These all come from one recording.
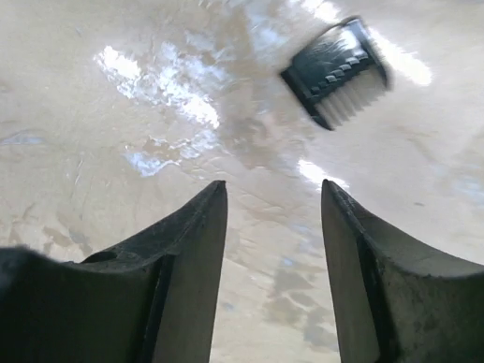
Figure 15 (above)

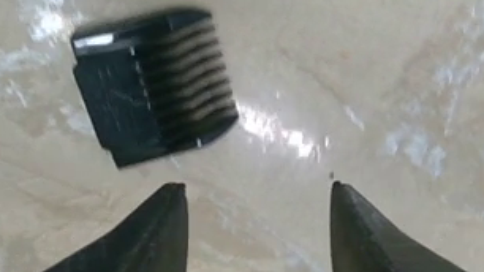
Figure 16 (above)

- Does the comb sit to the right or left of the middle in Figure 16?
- Left.
